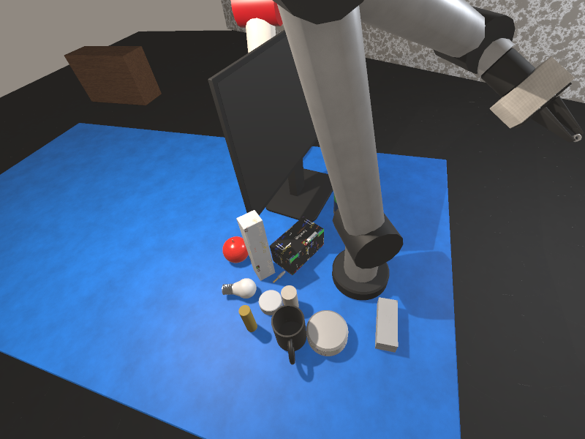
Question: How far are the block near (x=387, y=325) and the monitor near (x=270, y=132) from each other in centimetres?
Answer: 47.1

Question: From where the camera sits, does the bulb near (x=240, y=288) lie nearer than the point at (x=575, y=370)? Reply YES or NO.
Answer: YES

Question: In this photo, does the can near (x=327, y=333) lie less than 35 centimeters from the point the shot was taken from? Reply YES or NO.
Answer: NO

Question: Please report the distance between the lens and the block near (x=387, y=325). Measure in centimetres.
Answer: 58.2

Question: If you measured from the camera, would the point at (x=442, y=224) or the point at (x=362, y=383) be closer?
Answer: point at (x=362, y=383)

